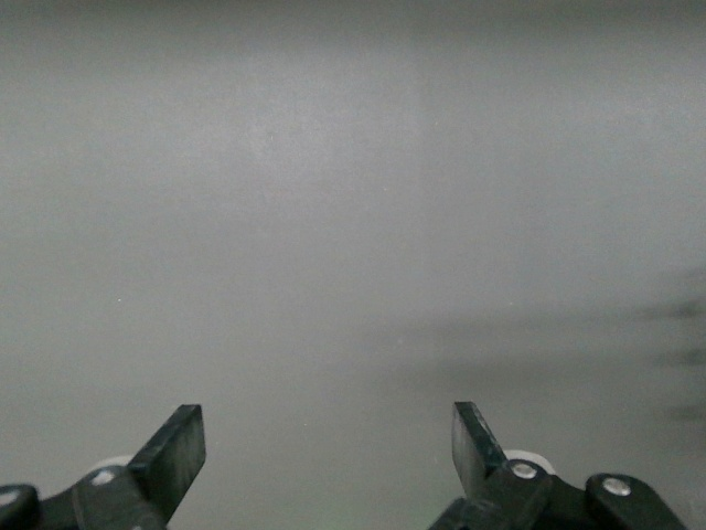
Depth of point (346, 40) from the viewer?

The depth is 53.8 centimeters.

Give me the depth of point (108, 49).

Point (108, 49) sits about 55.4 centimeters away.

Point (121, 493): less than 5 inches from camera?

Yes.

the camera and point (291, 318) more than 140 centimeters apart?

No.

